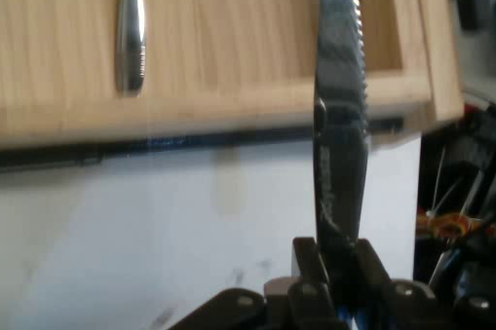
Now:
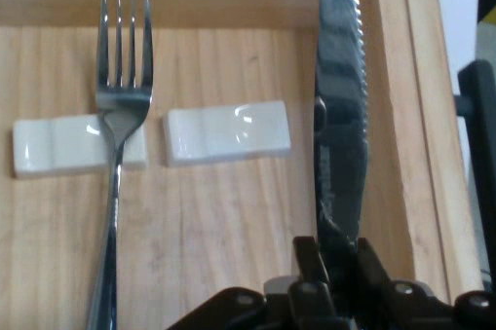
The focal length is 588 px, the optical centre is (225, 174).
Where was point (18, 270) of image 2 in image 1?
out of view
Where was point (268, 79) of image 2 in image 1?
out of view
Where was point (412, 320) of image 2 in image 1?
on the gripper
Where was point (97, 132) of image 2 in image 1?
out of view
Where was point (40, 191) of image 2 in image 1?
out of view
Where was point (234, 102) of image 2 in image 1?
out of view
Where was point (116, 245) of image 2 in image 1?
out of view
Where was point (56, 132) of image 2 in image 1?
out of view
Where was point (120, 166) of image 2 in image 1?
out of view
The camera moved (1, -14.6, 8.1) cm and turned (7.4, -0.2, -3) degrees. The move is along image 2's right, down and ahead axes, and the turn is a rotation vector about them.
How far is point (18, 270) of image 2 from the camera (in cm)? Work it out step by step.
Match in image 1: out of view, so can't triangulate
Estimated depth ≈ 33.6 cm
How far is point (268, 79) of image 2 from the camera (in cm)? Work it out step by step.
Match in image 1: out of view, so can't triangulate
Estimated depth ≈ 38.0 cm
